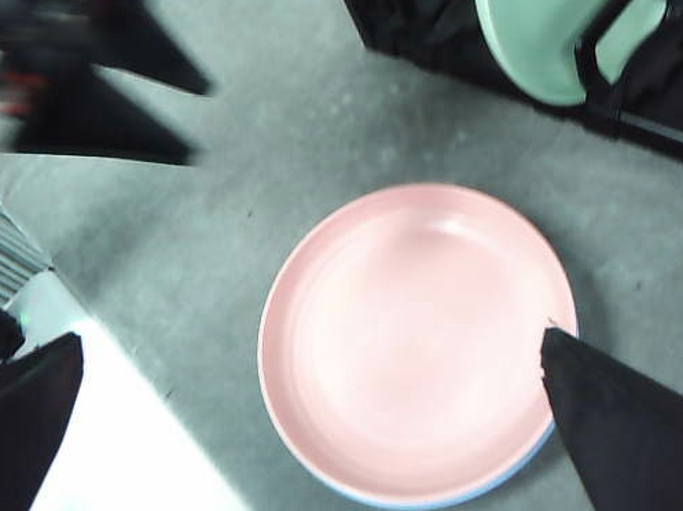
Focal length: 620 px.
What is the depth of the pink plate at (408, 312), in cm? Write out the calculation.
Actual span: about 20.5 cm
Edges: (372, 504), (454, 187)
Apparent span = sqrt((454 - 372)^2 + (504 - 187)^2) = 327 px
Depth = focal length * actual span / apparent span = 620 * 20.5 / 327 = 38.9 cm
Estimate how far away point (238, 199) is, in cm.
55.2
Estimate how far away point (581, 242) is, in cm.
40.2
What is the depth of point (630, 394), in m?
0.093
